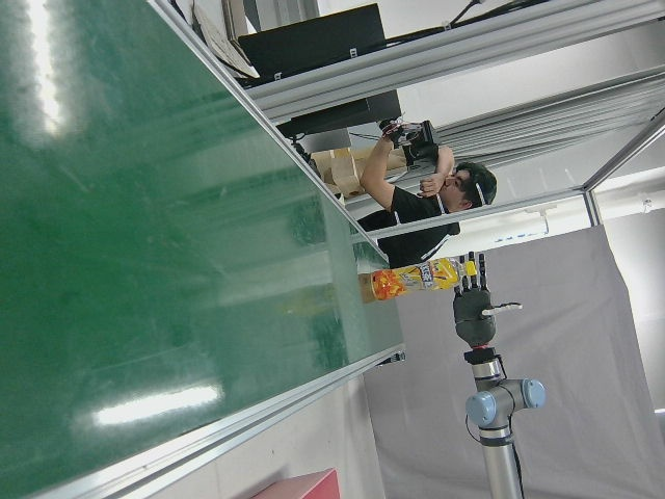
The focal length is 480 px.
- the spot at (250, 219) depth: 38.9 centimetres
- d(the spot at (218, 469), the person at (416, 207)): 142.5 centimetres
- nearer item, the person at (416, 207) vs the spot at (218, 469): The spot at (218, 469)
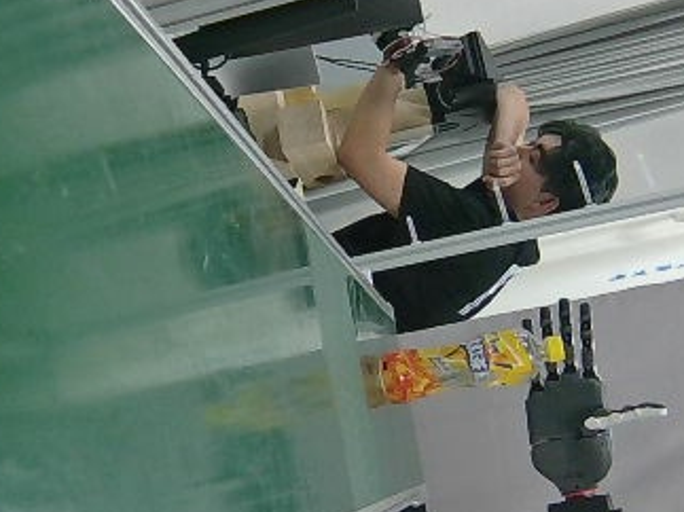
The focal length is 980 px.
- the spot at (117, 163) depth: 39.3 centimetres
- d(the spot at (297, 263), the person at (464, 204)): 115.4 centimetres
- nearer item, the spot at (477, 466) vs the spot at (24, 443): The spot at (24, 443)
